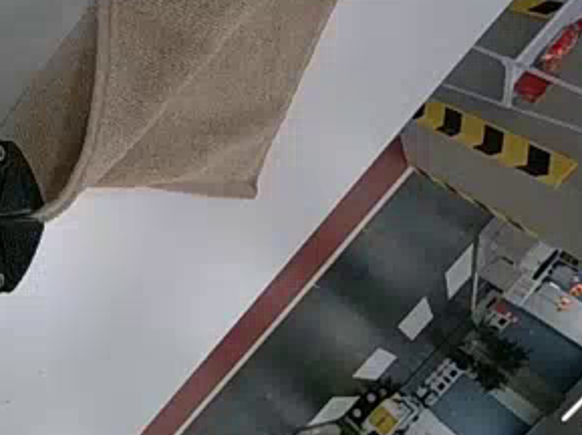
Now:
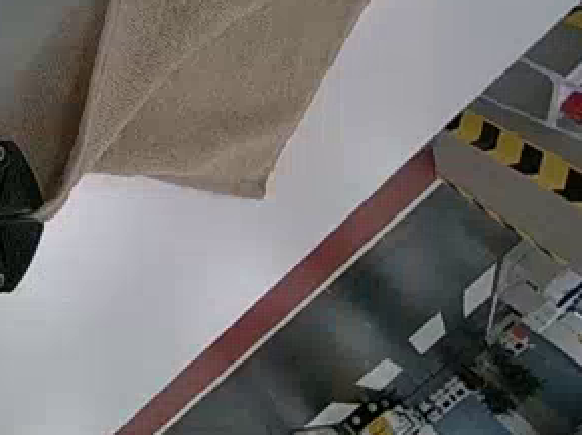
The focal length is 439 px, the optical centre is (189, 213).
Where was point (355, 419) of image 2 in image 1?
[355, 412]
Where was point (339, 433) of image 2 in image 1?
[341, 428]
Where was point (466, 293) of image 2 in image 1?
[447, 274]
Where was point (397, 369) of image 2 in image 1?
[391, 357]
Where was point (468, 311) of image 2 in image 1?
[451, 292]
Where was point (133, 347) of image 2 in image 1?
[143, 356]
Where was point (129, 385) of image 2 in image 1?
[141, 395]
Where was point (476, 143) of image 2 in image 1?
[441, 129]
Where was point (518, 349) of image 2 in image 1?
[502, 324]
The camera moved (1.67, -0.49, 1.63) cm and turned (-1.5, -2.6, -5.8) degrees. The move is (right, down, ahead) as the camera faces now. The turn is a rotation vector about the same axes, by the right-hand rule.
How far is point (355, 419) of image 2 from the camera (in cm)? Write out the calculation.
Match in image 1: (355, 412)
Lens distortion: small
Without the rotation = (355, 412) rotated by (1.5, 2.6, 5.8) degrees = (355, 418)
Parallax in y = 418 - 419 = -1 px, too small to triangulate
Estimated depth ~ 796.9 cm
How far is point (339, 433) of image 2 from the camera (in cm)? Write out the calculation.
Match in image 1: (341, 428)
Lens distortion: small
Without the rotation = (341, 428) rotated by (1.5, 2.6, 5.8) degrees = (339, 432)
Parallax in y = 432 - 433 = -1 px, too small to triangulate
Estimated depth ~ 789.9 cm
